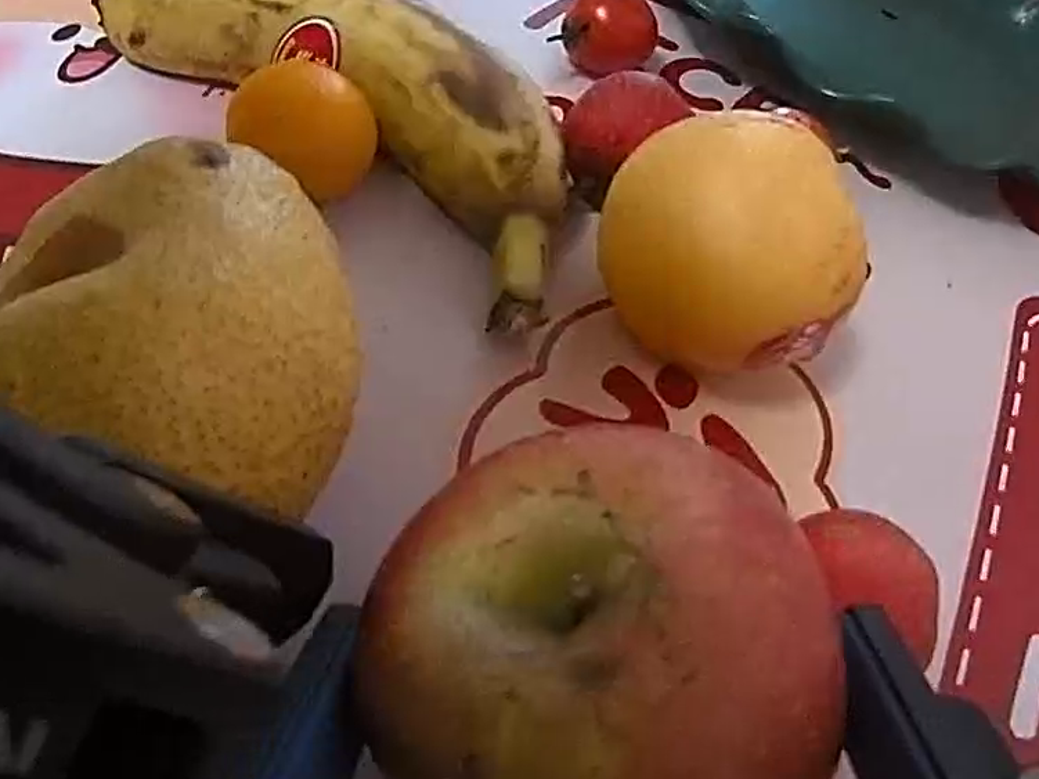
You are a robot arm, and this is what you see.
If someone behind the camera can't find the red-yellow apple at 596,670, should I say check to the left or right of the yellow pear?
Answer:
right
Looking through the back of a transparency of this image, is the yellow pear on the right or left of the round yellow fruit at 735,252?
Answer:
right
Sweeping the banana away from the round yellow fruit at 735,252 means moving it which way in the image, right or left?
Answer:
left
